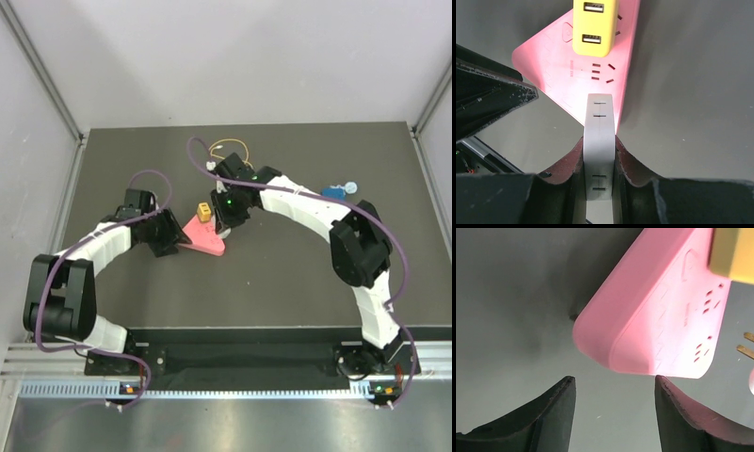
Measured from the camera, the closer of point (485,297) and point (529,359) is point (485,297).
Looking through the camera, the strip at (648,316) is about 12.7cm away.
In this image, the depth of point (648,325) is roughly 13.0cm.
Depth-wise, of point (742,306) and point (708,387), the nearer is point (742,306).
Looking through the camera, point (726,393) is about 33.8cm away.
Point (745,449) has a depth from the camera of 4.2cm.
